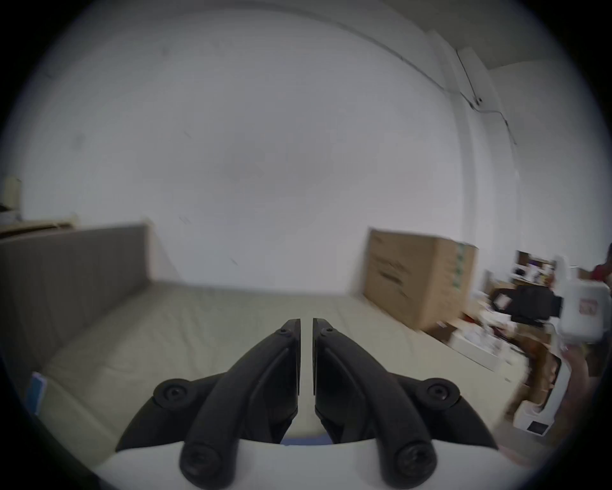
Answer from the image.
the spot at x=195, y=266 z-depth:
100.9 centimetres
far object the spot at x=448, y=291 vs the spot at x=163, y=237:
the spot at x=163, y=237
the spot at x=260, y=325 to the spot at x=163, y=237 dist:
85.6 centimetres
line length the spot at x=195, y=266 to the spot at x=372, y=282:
121.1 centimetres
